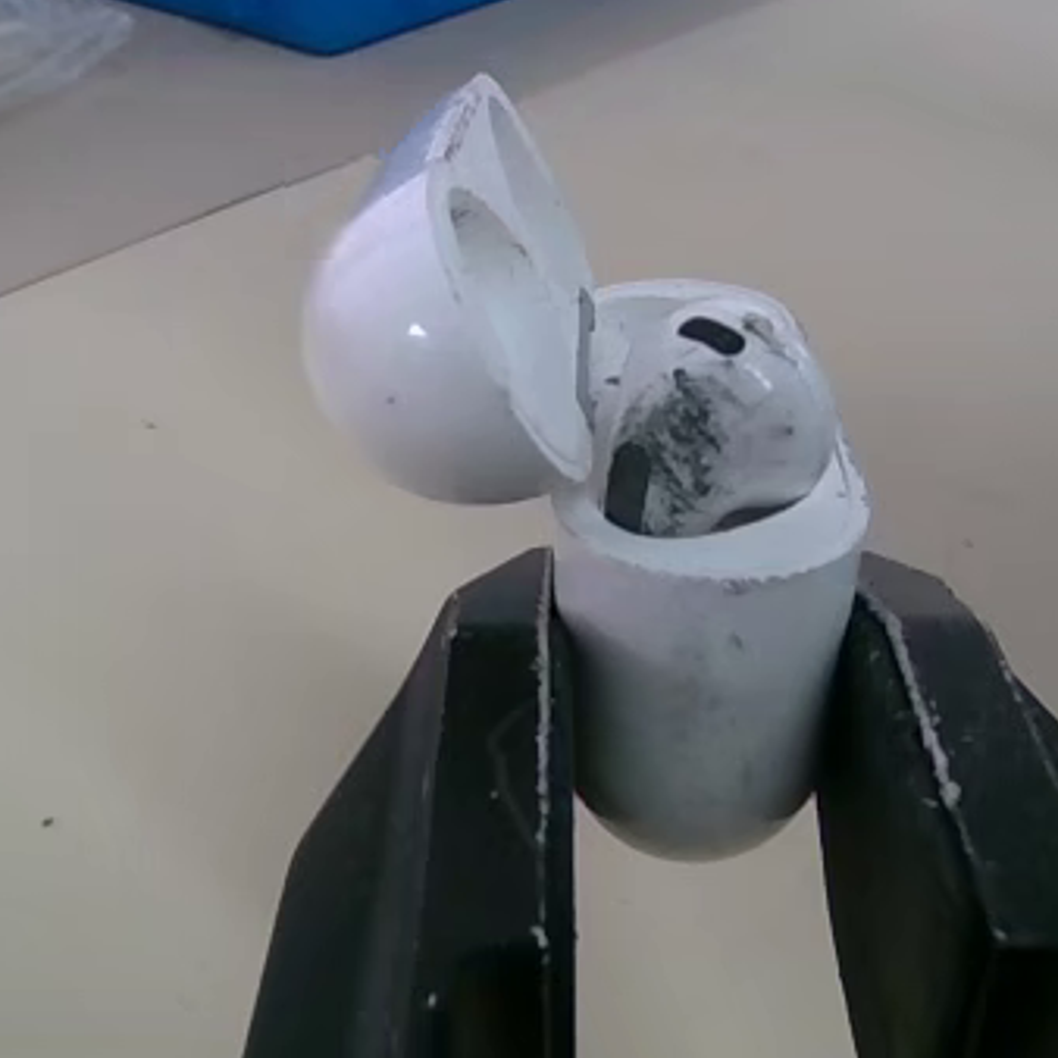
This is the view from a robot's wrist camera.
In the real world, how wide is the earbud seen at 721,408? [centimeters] approximately 1.3 centimeters
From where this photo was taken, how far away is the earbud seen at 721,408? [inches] approximately 2.9 inches
